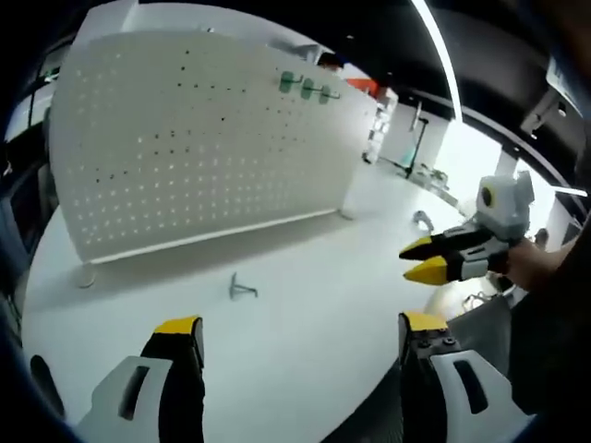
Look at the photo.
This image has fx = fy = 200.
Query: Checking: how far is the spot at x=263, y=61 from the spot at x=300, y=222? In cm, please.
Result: They're about 38.1 centimetres apart.
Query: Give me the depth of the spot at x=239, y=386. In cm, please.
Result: That's 16.0 centimetres.
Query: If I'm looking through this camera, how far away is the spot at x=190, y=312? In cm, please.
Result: The depth is 22.4 centimetres.
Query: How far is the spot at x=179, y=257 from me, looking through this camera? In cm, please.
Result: About 29.8 centimetres from the camera.
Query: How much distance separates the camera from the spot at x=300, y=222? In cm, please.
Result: Close to 50.4 centimetres.
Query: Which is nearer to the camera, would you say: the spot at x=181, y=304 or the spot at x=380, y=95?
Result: Pretty sure it's the spot at x=181, y=304.
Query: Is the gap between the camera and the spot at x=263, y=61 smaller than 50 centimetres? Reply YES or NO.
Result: YES
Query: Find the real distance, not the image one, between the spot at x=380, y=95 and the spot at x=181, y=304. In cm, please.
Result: Estimated: 527.6 centimetres.
